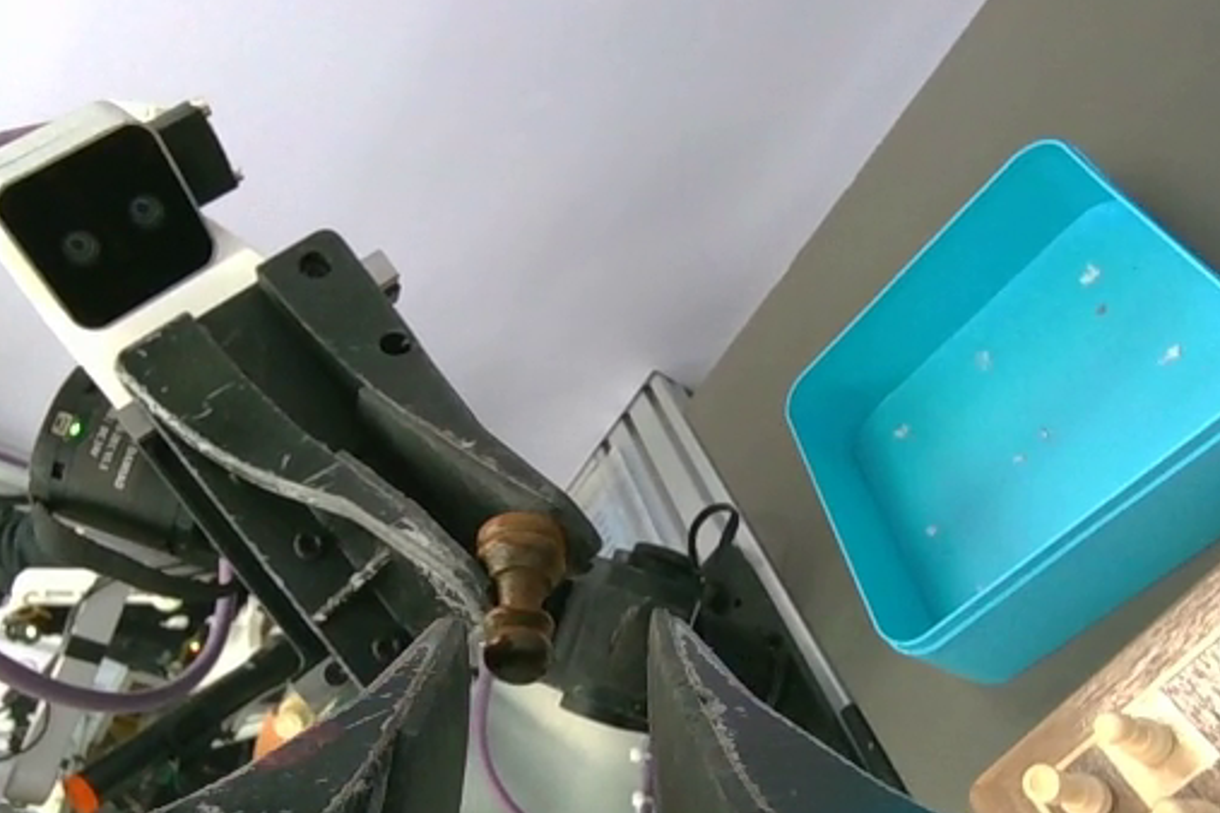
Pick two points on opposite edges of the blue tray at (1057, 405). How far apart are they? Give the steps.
True size ~ 20.4 cm
Edges: (874, 617), (1209, 271)
Size in the image = sqrt((1209 - 874)**2 + (617 - 271)**2) = 482 px
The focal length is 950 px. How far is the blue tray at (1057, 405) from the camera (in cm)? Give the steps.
Depth = focal length * true size / size in the image = 950 * 20.4 / 482 = 40.2 cm
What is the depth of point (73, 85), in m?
0.566
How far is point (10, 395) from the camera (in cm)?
65.3
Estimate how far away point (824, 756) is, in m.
0.093
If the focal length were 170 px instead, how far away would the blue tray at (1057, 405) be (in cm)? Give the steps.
Depth = focal length * true size / size in the image = 170 * 20.4 / 482 = 7.2 cm
